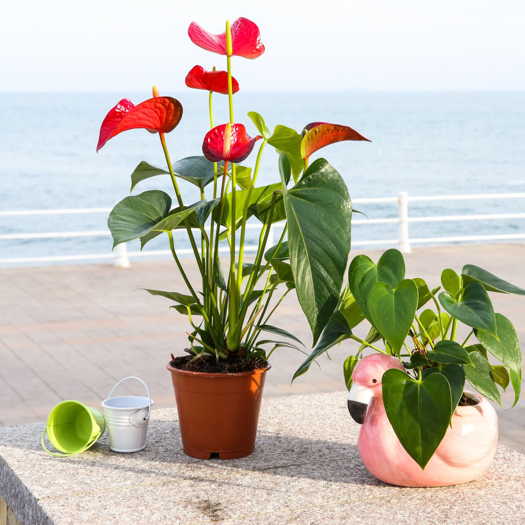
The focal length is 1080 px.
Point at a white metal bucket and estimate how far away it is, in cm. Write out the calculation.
Position in the image: (127, 419)
Edge pixels: (125, 451), (130, 376)
Apparent size = sqrt((130 - 125)^2 + (451 - 376)^2) = 75 px
Actual size ≈ 9.2 cm
Distance = focal length * actual size / apparent size = 1080 * 9.2 / 75 = 132.5 cm
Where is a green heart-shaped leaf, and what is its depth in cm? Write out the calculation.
Position in the image: (318, 240)
Edge pixels: (314, 342), (318, 158)
Apparent size = sqrt((318 - 314)^2 + (342 - 158)^2) = 184 px
Actual size ≈ 19.4 cm
Distance = focal length * actual size / apparent size = 1080 * 19.4 / 184 = 113.9 cm
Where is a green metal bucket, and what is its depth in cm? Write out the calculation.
Position in the image: (73, 428)
Edge pixels: (42, 444), (101, 413)
Apparent size = sqrt((101 - 42)^2 + (444 - 413)^2) = 67 px
Actual size ≈ 8.3 cm
Distance = focal length * actual size / apparent size = 1080 * 8.3 / 67 = 133.8 cm
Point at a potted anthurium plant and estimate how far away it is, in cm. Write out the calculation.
Position in the image: (220, 222)
Edge pixels: (232, 24), (239, 455)
Apparent size = sqrt((239 - 232)^2 + (455 - 24)^2) = 431 px
Actual size ≈ 50.0 cm
Distance = focal length * actual size / apparent size = 1080 * 50.0 / 431 = 125.3 cm
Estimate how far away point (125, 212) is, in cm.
118.3
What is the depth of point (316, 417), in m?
1.47
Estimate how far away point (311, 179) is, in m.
1.17
